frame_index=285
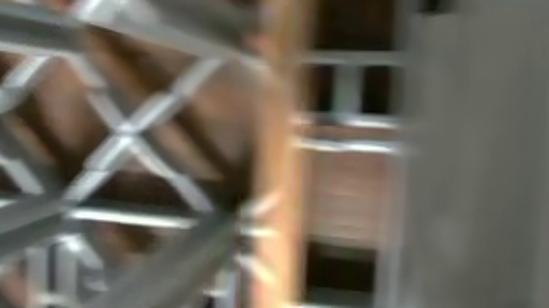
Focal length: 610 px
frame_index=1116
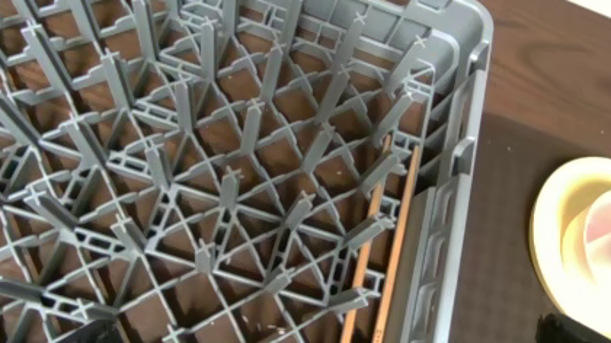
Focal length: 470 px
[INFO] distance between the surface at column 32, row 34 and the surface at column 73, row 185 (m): 0.112
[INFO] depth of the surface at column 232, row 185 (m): 0.374
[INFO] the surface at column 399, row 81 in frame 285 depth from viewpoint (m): 0.161
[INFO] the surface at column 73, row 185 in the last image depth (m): 0.368
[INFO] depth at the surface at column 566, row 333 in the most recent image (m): 0.087
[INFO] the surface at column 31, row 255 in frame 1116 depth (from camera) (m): 0.353
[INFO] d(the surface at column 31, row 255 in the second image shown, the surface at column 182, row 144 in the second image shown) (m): 0.138
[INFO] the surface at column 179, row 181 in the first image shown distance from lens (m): 0.170
